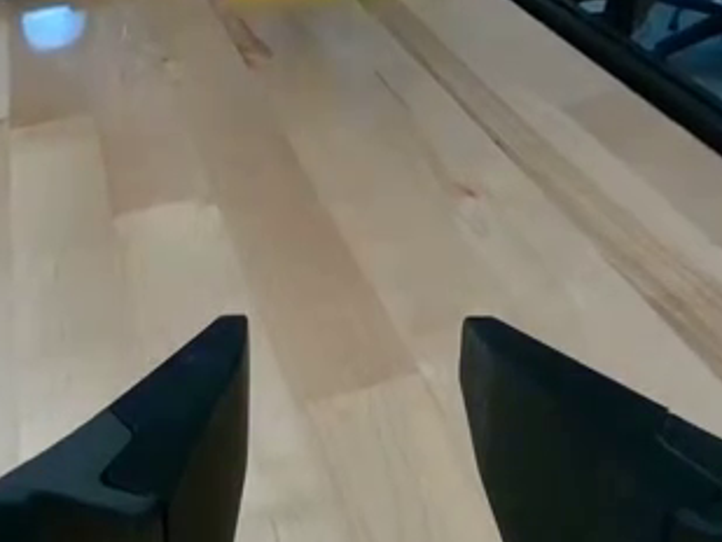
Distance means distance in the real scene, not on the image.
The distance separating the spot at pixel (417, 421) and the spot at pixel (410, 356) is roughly 1.1 inches.
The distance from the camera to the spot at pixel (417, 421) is 10.4 inches.
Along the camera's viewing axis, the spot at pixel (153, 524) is 2.2 inches out.
